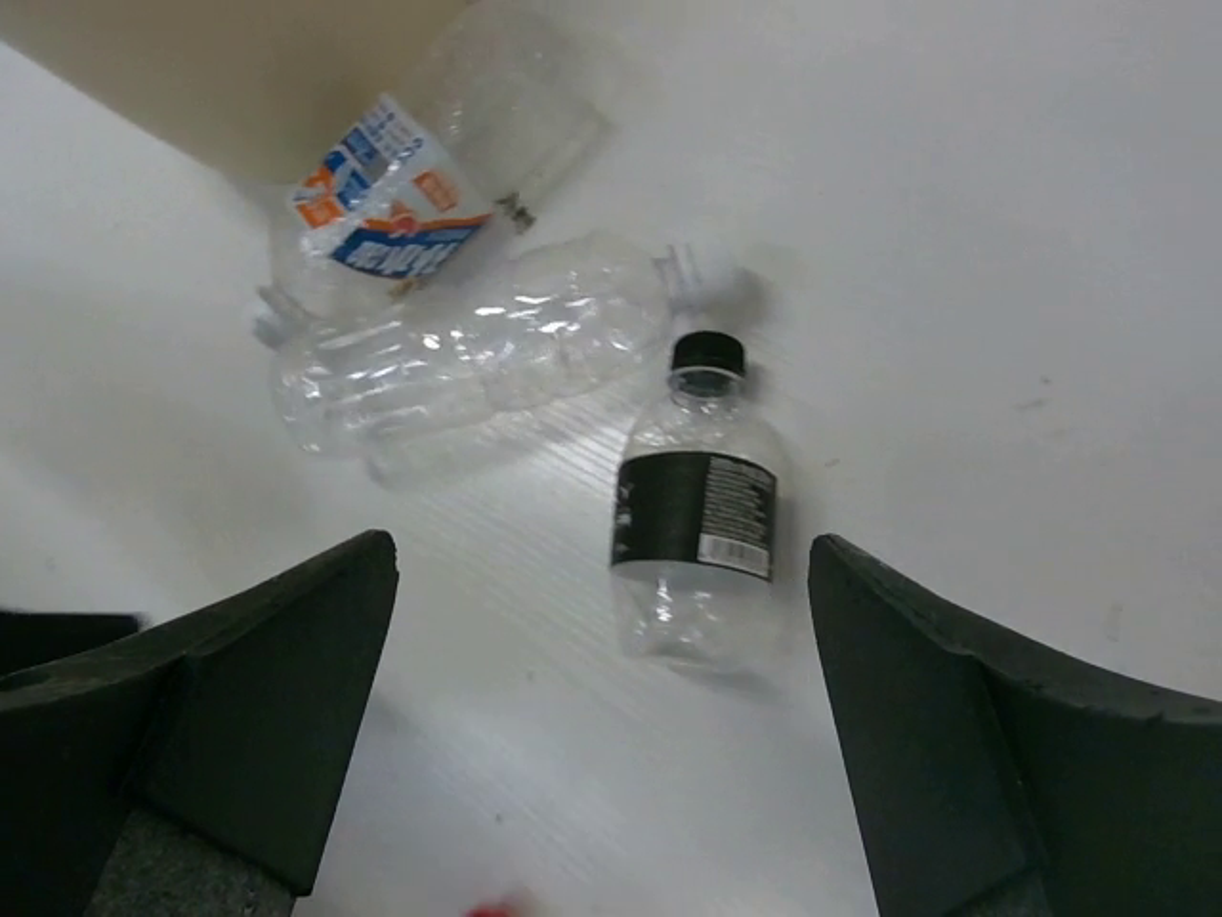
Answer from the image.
estimated width of the bottle at (694, 543): 60 mm.
real length of the bottle at (694, 543): 137 mm.
camera-to-bottle at (694, 543) distance: 269 mm.
